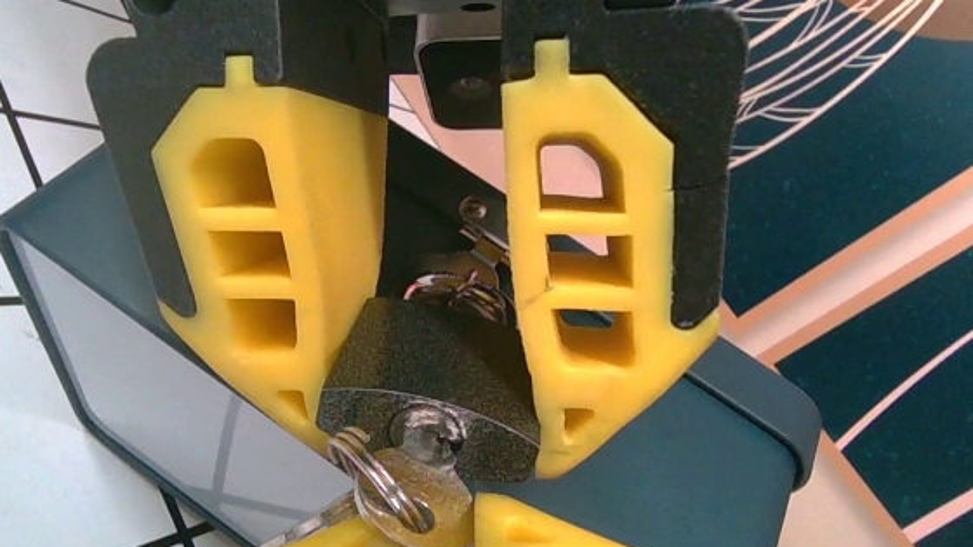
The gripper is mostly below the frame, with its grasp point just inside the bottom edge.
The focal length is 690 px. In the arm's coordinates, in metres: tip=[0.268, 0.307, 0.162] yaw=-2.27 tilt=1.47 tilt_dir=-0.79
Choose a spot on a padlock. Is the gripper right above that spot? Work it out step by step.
Padlock: at (435, 365)
Spot straight below the gripper: below the image
Error right in the image ≈ -0.008 m
Error up in the image ≈ 0.019 m
Image right, in the arm's axes = (cos(yaw), sin(yaw)) = (cos(-2.27), sin(-2.27)) = (-0.644, -0.765)
Image up, in the arm's axes = (-sin(yaw), cos(yaw)) = (0.765, -0.644)
Move = error right × image right + error up × image up = -0.008 × (-0.644, -0.765) + 0.019 × (0.765, -0.644) = (0.020, -0.006) m
New position = tip + move = (0.268, 0.307) + (0.020, -0.006) = (0.288, 0.301) m
Length of the move = √(0.020² + (-0.006)²) = 0.021 m
Lined up (within 0.02 m)? 0.021 ≥ 0.02, so no
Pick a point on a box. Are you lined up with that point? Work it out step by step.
Box: at (141, 332)
Spot straight below the gripper: below the image
Error right in the image ≈ -0.040 m
Error up in the image ≈ 0.047 m
Image right, in the arm's axes = (cos(yaw), sin(yaw)) = (cos(-2.27), sin(-2.27)) = (-0.644, -0.765)
Image up, in the arm's axes = (-sin(yaw), cos(yaw)) = (0.765, -0.644)
Move = error right × image right + error up × image up = -0.040 × (-0.644, -0.765) + 0.047 × (0.765, -0.644) = (0.062, 0.000) m
New position = tip + move = (0.268, 0.307) + (0.062, 0.000) = (0.330, 0.307) m
Length of the move = √(0.062² + 0.000²) = 0.062 m
Lined up (within 0.02 m)? 0.062 ≥ 0.02, so no
